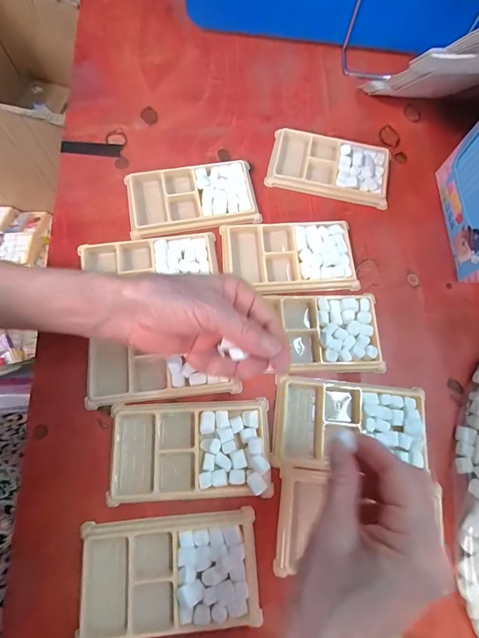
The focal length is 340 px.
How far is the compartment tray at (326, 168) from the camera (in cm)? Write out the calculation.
Edge pixels: (270, 156), (387, 181)
Physical size ≈ 13.6 cm
Size in pixels = √((387 - 270)² + (181 - 156)²) = 120 px
Depth = focal length · physical size / size in pixels = 340 · 13.6 / 120 = 38.5 cm
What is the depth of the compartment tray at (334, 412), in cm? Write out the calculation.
Edge pixels: (273, 420), (426, 431)
Physical size ≈ 13.6 cm
Size in pixels = √((426 - 273)² + (431 - 420)²) = 153 px
Depth = focal length · physical size / size in pixels = 340 · 13.6 / 153 = 30.2 cm
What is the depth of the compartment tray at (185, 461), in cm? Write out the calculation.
Edge pixels: (111, 456), (270, 448)
Physical size ≈ 13.5 cm
Size in pixels = √((270 - 111)² + (456 - 448)²) = 159 px
Depth = focal length · physical size / size in pixels = 340 · 13.5 / 159 = 28.9 cm
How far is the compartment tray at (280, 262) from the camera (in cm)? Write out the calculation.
Edge pixels: (222, 260), (353, 255)
Physical size ≈ 13.5 cm
Size in pixels = √((353 - 222)² + (260 - 255)²) = 131 px
Depth = focal length · physical size / size in pixels = 340 · 13.5 / 131 = 35.0 cm
